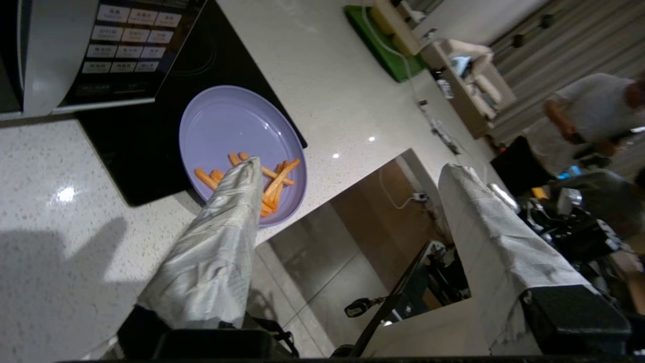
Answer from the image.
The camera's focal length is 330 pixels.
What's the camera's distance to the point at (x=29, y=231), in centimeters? The camera is 27.4 cm from the point at (x=29, y=231).
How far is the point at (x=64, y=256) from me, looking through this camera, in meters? About 0.282 m from the camera.
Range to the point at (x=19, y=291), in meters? About 0.255 m.
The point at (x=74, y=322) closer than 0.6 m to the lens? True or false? True.
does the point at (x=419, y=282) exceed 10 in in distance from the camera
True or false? True.
